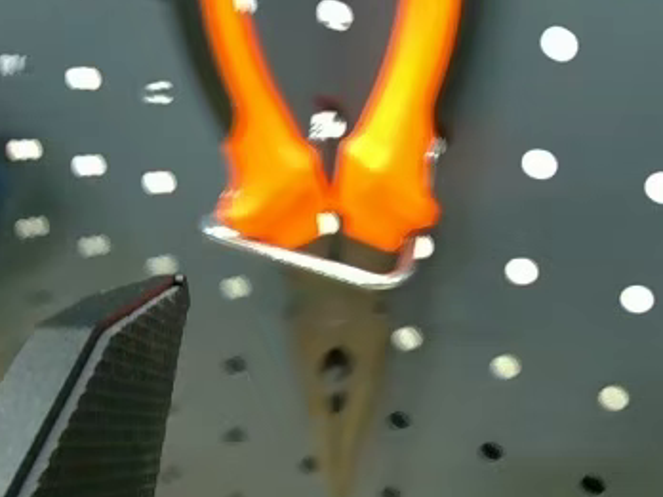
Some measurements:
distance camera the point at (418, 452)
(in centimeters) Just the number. 19
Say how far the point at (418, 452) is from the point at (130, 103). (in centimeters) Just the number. 11
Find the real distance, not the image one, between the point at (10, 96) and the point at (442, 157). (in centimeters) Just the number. 12
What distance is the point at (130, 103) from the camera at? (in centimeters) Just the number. 18
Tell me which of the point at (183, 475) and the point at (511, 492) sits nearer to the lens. point at (511, 492)
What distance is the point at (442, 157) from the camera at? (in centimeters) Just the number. 16
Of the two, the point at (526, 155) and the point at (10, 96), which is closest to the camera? point at (526, 155)
